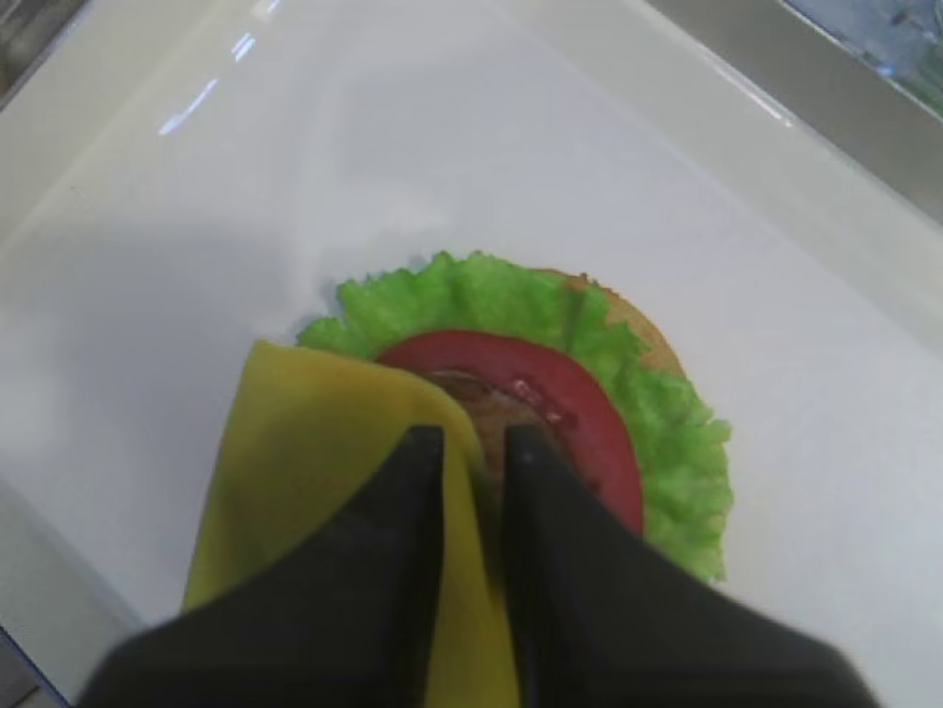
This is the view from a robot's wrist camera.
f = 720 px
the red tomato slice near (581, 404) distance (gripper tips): 0.05 m
